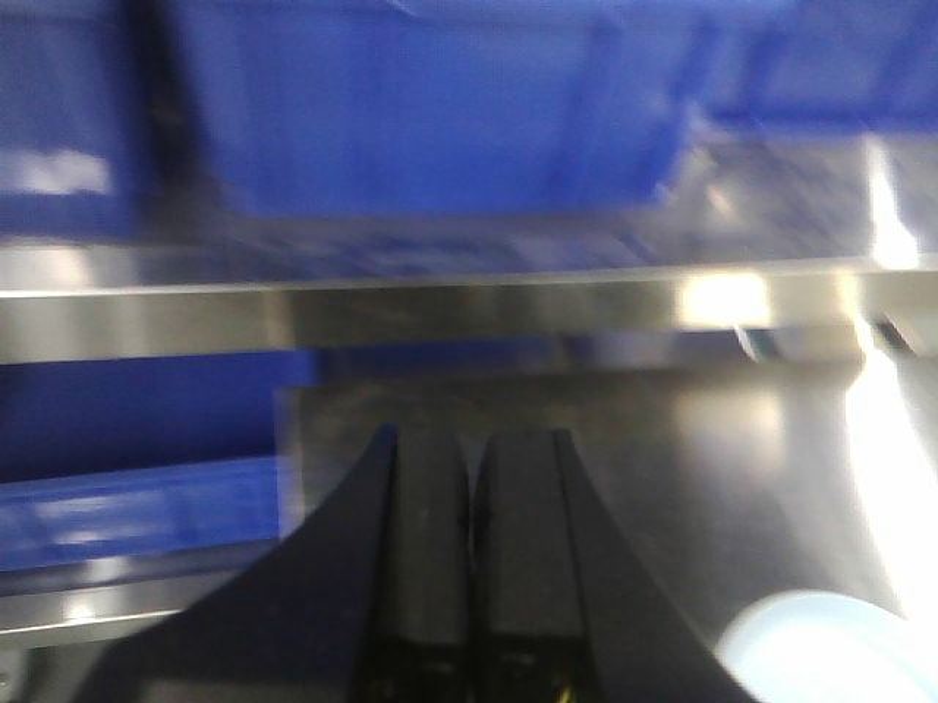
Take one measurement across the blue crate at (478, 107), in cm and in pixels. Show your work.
Real size ~ 33.1 cm
Edges: (195, 107), (695, 107)
Size in the image = 695 - 195 = 500 px
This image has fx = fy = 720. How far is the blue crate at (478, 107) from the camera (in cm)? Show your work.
Distance = focal length * real size / size in the image = 720 * 33.1 / 500 = 47.7 cm
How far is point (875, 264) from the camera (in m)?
0.52
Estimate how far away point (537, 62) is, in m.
0.45
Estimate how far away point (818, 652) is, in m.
0.43
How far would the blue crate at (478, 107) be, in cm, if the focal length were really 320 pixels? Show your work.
Distance = focal length * real size / size in the image = 320 * 33.1 / 500 = 21.2 cm
